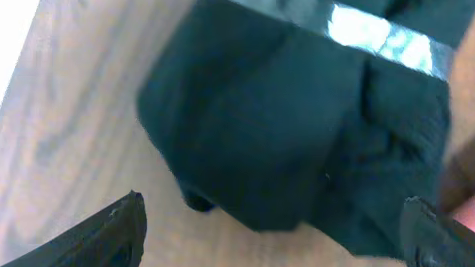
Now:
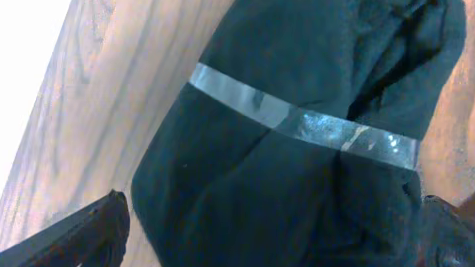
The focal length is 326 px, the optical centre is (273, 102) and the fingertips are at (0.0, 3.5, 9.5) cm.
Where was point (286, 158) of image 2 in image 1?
[311, 58]
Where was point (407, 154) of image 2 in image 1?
[441, 63]
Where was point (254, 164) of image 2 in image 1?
[275, 65]
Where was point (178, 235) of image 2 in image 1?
[190, 141]
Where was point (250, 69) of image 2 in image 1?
out of view
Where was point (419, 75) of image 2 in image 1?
out of view
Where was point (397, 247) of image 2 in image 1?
[426, 152]
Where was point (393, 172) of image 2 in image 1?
[426, 79]
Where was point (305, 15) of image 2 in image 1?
out of view
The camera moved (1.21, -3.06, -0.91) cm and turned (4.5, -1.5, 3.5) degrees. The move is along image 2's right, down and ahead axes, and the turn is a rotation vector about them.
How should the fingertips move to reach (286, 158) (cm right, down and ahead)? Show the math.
Same point in image 1: (311, 58)
Lens distortion: small
Corrected for the turn = (311, 58) rotated by (-4.5, 1.5, -3.5) degrees = (317, 81)
Shift in y = 81 - 158 = -77 px
Pixels from centre = 81 - 102 = -21 px
Depth = (focal length * move down - pixels from centre * move ahead) / shift = (326 * (-3.06) - (-21) * (-0.91)) / (-77) = (-997.56 - 19.11) / (-77) = -1016.67 / (-77) = 13.2 cm
Right of the camera = (x - centre x) * depth / focal length = (286 - 273) * 13.2 / 326 = 0.5 cm
Down from the camera = (y - centre y) * depth / focal length = (158 - 102) * 13.2 / 326 = 2.3 cm
From the fingertips = (right, down, depth) - fingertips = (0.5, 2.3, 13.2) - (0.0, 3.5, 9.5) = (0.5, -1.2, 3.7) cm
Between the fingers? no
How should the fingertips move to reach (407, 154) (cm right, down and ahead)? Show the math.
Same point in image 1: (441, 63)
Lens distortion: small
Corrected for the turn = (441, 63) rotated by (-4.5, 1.5, -3.5) degrees = (449, 78)
Shift in y = 78 - 154 = -76 px
Pixels from centre = 78 - 102 = -24 px
Depth = (focal length * move down - pixels from centre * move ahead) / shift = (326 * (-3.06) - (-24) * (-0.91)) / (-76) = (-997.56 - 21.84) / (-76) = -1019.4 / (-76) = 13.4 cm
Right of the camera = (x - centre x) * depth / focal length = (407 - 273) * 13.4 / 326 = 5.5 cm
Down from the camera = (y - centre y) * depth / focal length = (154 - 102) * 13.4 / 326 = 2.1 cm
From the fingertips = (right, down, depth) - fingertips = (5.5, 2.1, 13.4) - (0.0, 3.5, 9.5) = (5.5, -1.4, 3.9) cm
Between the fingers? no
